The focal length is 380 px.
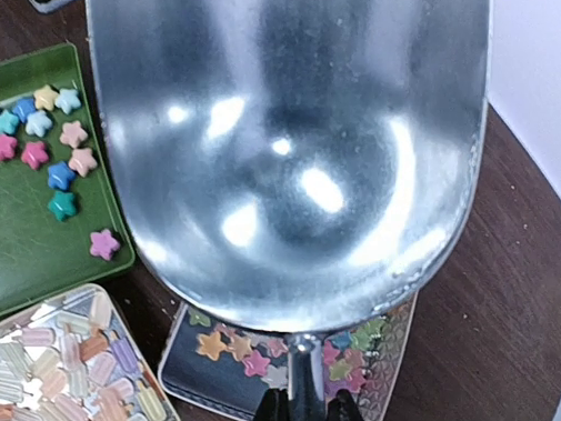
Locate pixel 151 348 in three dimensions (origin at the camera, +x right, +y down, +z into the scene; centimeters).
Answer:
(-9.9, 10.5, 26.4)

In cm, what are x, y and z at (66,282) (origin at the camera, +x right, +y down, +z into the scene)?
(-16.4, 5.5, 25.3)

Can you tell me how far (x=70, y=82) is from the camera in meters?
0.29

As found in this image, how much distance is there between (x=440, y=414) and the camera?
1.062 ft

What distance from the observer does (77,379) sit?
231 mm

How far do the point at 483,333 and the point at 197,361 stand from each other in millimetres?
313

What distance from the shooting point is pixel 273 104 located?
0.281 ft

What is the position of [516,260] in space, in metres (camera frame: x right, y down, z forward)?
(0.306, 0.067, 0.423)

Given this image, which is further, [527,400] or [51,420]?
[527,400]

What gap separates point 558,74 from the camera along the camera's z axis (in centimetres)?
41.7

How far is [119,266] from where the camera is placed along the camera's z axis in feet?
0.88

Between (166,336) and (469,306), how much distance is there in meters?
0.32

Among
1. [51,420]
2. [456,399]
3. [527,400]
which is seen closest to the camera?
[51,420]

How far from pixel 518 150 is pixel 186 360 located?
536mm

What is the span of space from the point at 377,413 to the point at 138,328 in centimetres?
19.8

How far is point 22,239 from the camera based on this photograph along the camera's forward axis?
250 millimetres

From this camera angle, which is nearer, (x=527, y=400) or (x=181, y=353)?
(x=181, y=353)

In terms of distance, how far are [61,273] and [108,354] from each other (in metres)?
0.07

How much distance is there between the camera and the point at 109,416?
0.23 metres

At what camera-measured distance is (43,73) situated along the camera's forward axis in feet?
0.90

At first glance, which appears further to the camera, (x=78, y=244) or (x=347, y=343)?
(x=347, y=343)

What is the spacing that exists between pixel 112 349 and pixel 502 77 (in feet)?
1.99

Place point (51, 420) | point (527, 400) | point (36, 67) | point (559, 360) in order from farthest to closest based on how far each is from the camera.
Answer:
1. point (559, 360)
2. point (527, 400)
3. point (36, 67)
4. point (51, 420)
